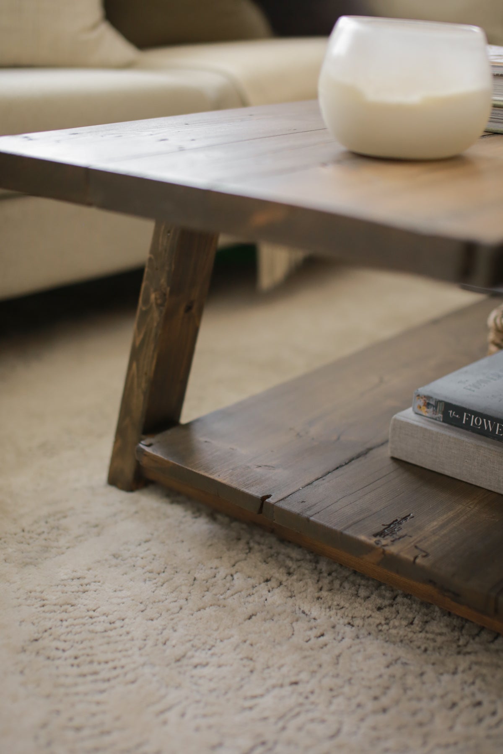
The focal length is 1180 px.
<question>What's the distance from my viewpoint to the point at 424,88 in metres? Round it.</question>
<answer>1.2 metres</answer>
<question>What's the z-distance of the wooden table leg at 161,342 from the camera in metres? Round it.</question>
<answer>1.5 metres</answer>
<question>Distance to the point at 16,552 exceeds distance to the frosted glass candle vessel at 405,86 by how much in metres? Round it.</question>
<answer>0.2 metres</answer>
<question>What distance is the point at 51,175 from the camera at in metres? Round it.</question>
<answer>1.2 metres</answer>
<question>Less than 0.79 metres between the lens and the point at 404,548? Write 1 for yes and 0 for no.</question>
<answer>0</answer>
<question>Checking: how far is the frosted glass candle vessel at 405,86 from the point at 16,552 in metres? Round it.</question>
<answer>0.7 metres</answer>
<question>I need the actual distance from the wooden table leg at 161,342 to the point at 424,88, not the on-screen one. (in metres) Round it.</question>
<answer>0.5 metres</answer>
